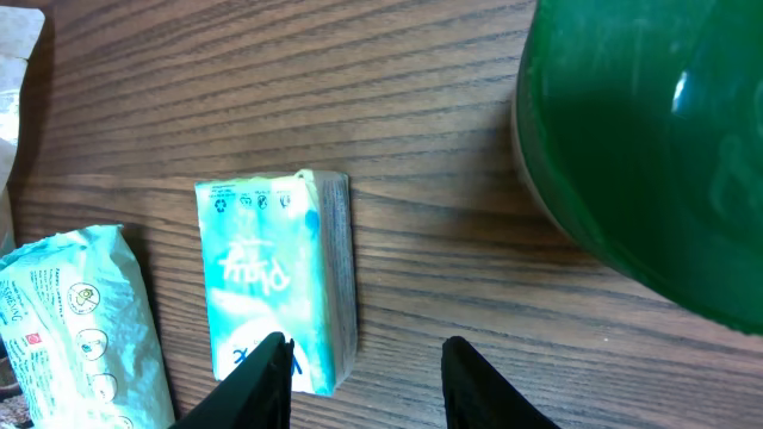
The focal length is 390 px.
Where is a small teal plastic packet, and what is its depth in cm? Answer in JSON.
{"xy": [274, 219], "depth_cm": 12.2}
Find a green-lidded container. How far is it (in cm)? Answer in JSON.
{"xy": [639, 97], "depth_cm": 4.5}
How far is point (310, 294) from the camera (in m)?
0.120
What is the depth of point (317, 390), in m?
0.123
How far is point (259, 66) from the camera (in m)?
0.155
